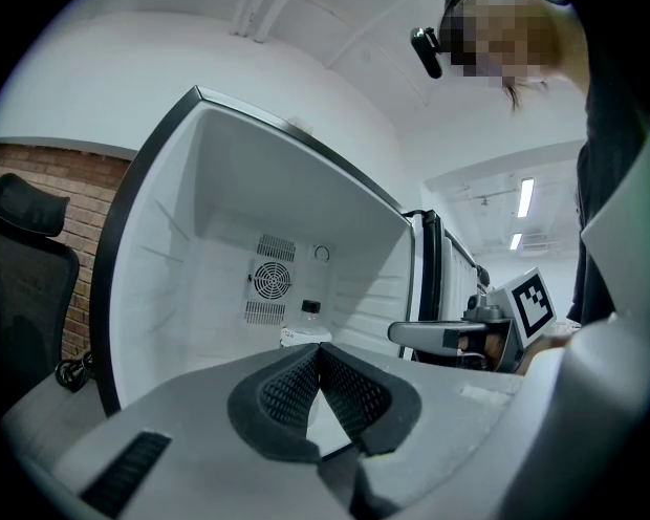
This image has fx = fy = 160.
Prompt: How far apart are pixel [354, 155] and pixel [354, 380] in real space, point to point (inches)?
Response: Around 48 in.

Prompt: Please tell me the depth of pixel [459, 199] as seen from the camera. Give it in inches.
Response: Around 86 in.

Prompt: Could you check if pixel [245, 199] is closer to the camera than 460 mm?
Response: Yes.

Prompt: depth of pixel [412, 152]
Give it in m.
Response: Around 1.39 m.

